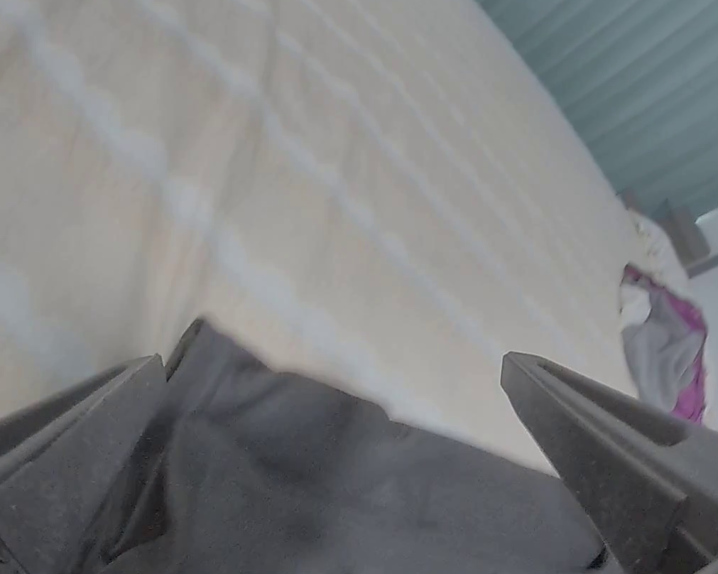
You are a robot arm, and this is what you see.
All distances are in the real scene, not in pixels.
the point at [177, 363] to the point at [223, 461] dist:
1.6 in.
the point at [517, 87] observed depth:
28.2 in.
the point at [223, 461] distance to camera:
5.1 in.
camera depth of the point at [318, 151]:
8.3 in.
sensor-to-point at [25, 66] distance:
3.9 in.
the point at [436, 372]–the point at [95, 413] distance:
7.5 in.
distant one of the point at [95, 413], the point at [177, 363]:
The point at [177, 363].
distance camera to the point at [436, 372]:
8.9 in.
